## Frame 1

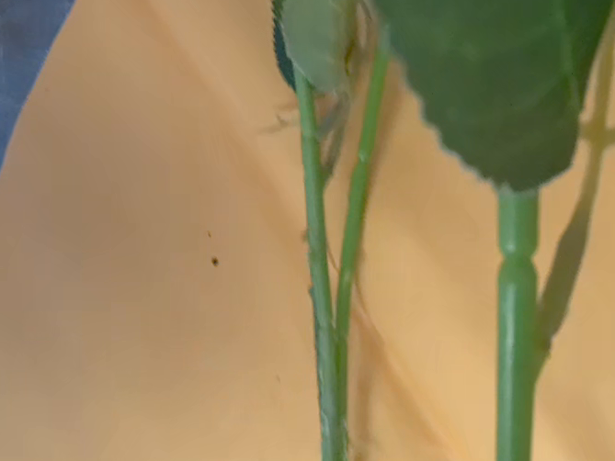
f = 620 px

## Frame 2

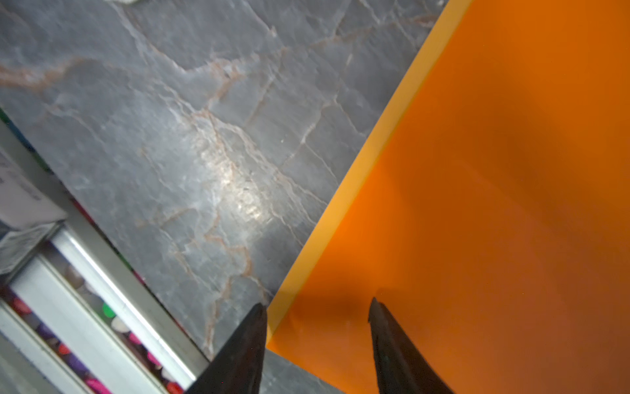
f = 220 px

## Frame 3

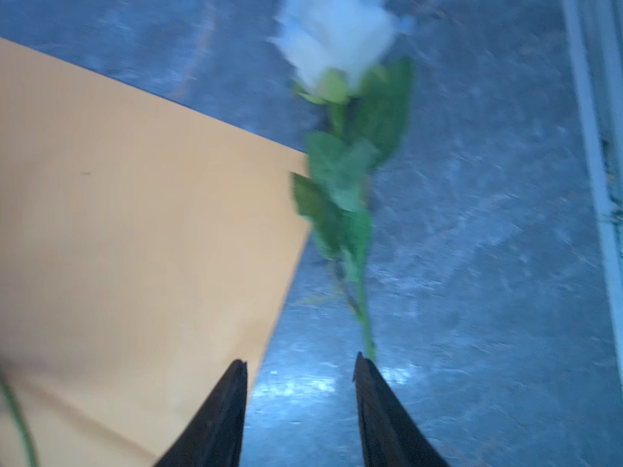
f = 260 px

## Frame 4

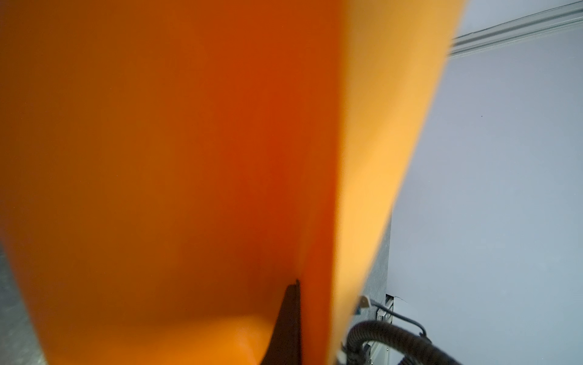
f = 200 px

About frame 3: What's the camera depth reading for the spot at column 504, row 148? Around 0.178 m.
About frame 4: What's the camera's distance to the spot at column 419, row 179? 0.611 m or so.
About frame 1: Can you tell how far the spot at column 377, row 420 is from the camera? The depth is 0.222 m.
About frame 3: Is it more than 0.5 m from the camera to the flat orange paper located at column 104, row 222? no
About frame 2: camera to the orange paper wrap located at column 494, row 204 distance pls The depth is 0.095 m.
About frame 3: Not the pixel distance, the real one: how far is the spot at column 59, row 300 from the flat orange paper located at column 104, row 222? I'd say 0.085 m.
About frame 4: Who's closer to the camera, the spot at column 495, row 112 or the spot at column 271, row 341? The spot at column 271, row 341 is the nearer one.
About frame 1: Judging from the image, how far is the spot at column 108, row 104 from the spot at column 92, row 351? About 0.112 m.
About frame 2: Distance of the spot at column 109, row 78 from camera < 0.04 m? no
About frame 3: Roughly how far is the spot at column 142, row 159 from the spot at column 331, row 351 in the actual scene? Best guess: 0.207 m.
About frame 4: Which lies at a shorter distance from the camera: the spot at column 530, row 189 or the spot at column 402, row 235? The spot at column 530, row 189 is the nearer one.
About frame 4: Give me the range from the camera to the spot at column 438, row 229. The depth is 0.589 m.
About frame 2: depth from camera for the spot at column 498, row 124 About 0.090 m from the camera.
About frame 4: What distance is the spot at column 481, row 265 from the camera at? Maybe 0.538 m.
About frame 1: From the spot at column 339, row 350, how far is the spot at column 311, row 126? Around 0.075 m.
